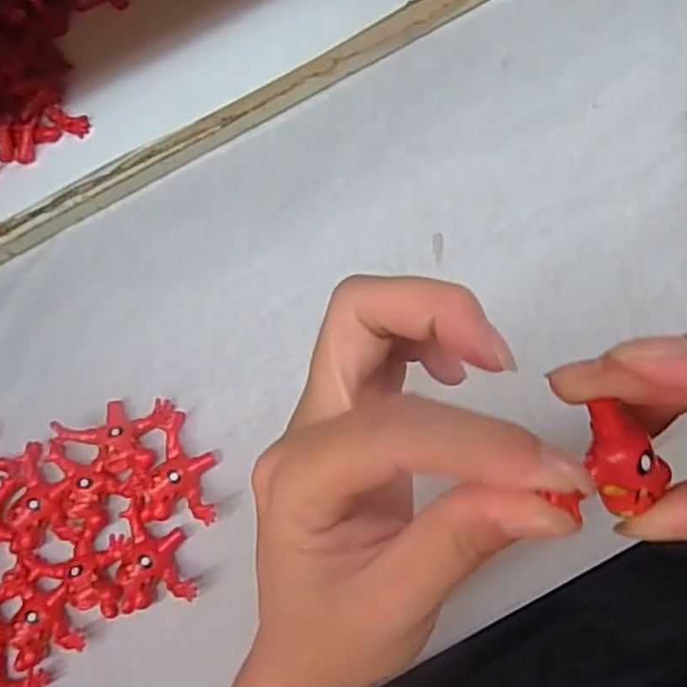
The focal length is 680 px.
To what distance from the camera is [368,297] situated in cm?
16.5

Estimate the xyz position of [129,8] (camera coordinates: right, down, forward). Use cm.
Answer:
(-10.4, -16.7, 34.4)

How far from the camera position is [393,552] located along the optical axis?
0.529 feet

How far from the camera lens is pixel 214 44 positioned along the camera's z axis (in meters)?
0.331

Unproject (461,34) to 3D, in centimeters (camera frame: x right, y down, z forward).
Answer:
(5.9, -15.2, 31.8)

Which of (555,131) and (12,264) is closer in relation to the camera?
(555,131)

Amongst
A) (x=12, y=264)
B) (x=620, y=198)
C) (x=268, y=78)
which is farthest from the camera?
(x=12, y=264)

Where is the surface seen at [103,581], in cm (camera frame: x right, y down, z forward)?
(-10.1, 10.2, 31.7)

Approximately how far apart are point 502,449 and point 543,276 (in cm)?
17.6

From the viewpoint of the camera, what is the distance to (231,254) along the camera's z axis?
331mm

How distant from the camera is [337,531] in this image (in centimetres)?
16.5

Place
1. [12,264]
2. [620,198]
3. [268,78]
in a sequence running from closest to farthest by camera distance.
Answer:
[620,198] → [268,78] → [12,264]

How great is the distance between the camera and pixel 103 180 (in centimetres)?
33.8

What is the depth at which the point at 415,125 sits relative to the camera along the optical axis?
12.56 inches

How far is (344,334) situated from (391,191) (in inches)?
6.59

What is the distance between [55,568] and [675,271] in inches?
12.07

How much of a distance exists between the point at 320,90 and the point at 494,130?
8.7 cm

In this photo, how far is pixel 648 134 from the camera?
0.291 m

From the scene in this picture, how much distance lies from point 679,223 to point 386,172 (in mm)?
137

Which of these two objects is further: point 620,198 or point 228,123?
point 228,123

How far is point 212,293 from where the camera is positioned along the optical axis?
0.332m

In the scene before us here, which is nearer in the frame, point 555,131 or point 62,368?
point 555,131

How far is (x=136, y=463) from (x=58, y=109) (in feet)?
0.566
